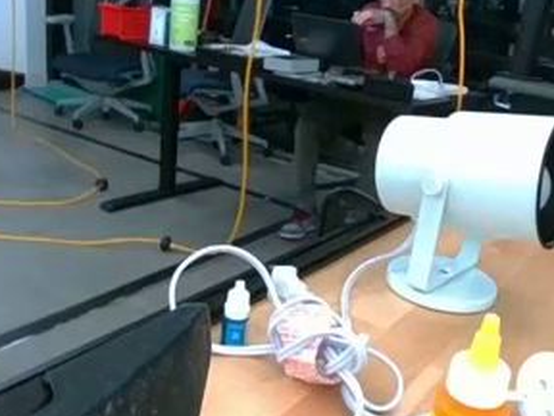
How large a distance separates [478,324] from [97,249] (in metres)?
2.328

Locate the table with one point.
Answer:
[478,330]

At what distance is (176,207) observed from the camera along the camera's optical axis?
3211 millimetres

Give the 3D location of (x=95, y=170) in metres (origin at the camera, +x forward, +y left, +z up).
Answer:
(3.571, 0.986, 0.203)

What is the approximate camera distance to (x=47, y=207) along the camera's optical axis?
3.029 metres

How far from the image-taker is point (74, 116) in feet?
14.368

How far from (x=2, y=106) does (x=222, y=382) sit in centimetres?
464.6

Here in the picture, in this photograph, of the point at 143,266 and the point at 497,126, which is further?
the point at 143,266

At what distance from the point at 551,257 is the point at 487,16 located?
2.318 m

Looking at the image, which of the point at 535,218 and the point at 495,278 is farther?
the point at 495,278

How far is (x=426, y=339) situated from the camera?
482 mm

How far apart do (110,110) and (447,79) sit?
9.113ft

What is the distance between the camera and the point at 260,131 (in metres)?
3.687

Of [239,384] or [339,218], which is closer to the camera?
[239,384]

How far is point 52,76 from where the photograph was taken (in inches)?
188.38

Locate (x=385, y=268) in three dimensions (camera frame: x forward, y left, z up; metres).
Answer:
(0.602, -0.108, -0.060)

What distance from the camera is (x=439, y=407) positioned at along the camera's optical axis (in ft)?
0.927

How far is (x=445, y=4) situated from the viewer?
2.605 metres
